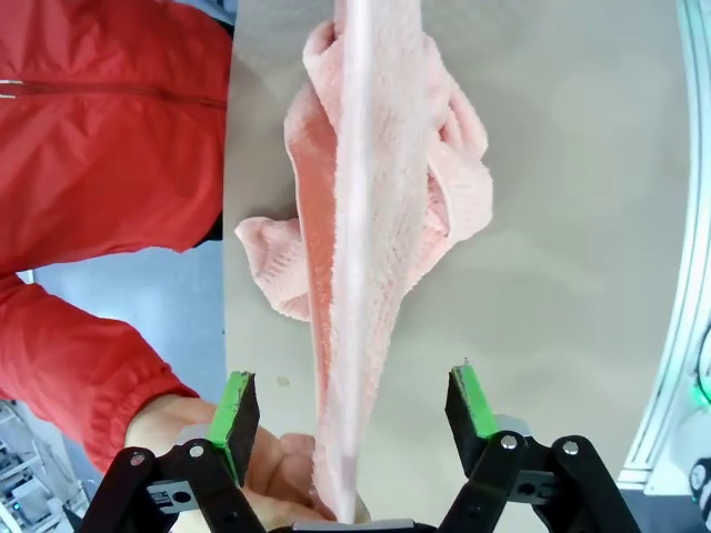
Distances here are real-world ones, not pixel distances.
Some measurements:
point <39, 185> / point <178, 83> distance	21.1 centimetres
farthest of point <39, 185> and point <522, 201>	point <522, 201>
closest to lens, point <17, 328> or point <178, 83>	point <17, 328>
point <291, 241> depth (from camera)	51.2 centimetres
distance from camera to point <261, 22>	47.1 centimetres
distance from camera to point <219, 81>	49.3 centimetres
